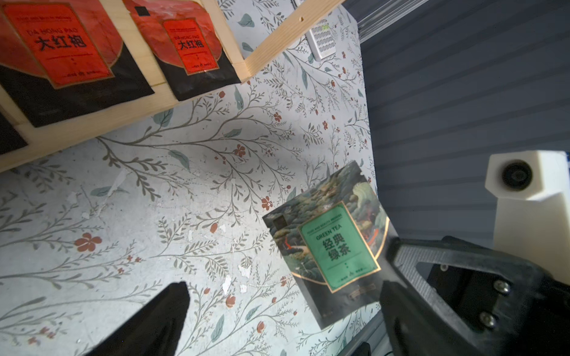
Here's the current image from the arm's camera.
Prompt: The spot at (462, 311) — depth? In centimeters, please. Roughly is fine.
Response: about 14 centimeters

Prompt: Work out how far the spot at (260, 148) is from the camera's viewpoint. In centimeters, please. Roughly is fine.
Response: about 29 centimeters

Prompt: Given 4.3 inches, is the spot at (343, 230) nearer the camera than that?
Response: no

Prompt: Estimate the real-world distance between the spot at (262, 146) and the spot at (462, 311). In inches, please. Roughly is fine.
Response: about 10 inches

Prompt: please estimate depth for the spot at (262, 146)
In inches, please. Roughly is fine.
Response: about 11 inches

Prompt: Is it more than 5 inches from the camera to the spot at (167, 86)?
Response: yes

